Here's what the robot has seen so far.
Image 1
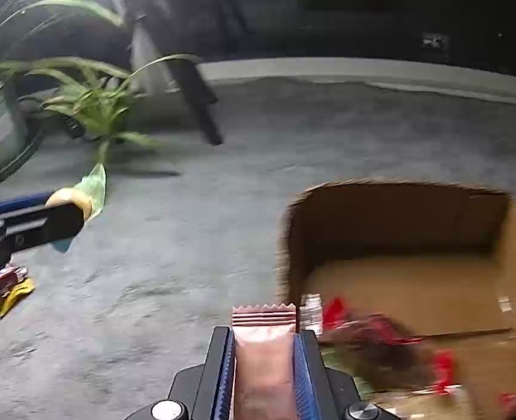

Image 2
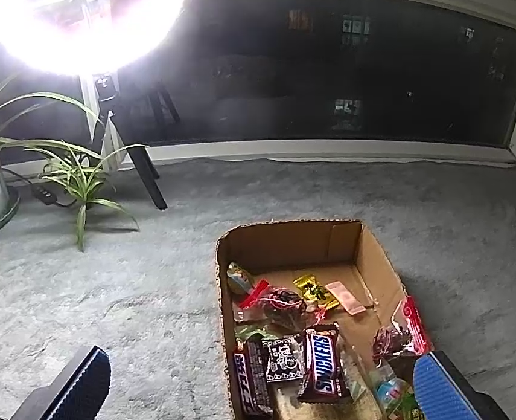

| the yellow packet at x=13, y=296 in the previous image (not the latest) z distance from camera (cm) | 27 |
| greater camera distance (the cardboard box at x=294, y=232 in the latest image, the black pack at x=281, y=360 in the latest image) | cardboard box |
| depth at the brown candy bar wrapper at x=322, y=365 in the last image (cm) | 26 |
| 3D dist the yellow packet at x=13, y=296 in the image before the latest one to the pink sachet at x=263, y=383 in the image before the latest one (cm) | 27 |
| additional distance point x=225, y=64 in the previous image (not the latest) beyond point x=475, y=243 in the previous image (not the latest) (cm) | 24 |
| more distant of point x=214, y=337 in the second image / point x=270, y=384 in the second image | point x=214, y=337 in the second image |
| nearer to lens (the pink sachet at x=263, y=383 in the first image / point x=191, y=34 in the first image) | pink sachet at x=263, y=383 in the first image |
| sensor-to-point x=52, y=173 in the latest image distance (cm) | 44 |
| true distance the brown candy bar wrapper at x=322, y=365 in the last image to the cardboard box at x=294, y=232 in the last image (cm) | 18 |
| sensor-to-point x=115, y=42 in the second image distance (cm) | 40 |
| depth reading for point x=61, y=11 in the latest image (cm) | 37 |
